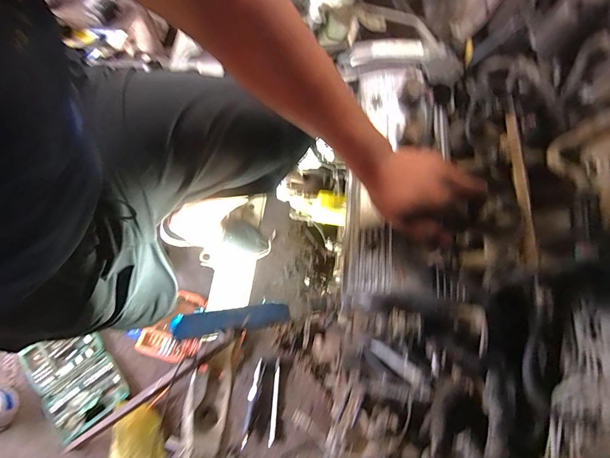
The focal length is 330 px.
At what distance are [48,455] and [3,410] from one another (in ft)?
0.768

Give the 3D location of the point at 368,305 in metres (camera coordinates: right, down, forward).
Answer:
(0.089, 0.107, 0.468)

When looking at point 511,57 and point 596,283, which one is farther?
point 511,57

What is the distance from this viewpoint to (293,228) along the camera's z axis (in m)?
1.510

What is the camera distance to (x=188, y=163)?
0.493 metres

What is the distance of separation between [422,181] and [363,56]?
1.057 feet

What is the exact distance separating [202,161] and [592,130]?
22.08 inches

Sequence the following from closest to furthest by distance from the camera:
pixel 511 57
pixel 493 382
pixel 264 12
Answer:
pixel 264 12 < pixel 493 382 < pixel 511 57

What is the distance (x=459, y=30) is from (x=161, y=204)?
665mm

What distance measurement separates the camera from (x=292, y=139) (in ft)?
1.531

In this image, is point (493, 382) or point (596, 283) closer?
point (493, 382)

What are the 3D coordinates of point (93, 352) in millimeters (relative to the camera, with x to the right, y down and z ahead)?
(-818, 476, 1290)

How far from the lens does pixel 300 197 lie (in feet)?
2.922

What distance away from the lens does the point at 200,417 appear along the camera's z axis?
0.786 m

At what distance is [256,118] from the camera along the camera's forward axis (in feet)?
1.479

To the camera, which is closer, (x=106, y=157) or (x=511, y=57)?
(x=106, y=157)

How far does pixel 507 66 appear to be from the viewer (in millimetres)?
679

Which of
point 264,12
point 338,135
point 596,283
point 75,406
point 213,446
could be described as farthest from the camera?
point 75,406

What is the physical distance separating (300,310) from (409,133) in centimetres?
100.8

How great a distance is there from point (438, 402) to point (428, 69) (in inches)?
21.47

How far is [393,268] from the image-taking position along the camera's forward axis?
45.3cm

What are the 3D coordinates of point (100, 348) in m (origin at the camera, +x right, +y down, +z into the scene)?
(-0.795, 0.462, 1.297)

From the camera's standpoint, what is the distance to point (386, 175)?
0.394 m
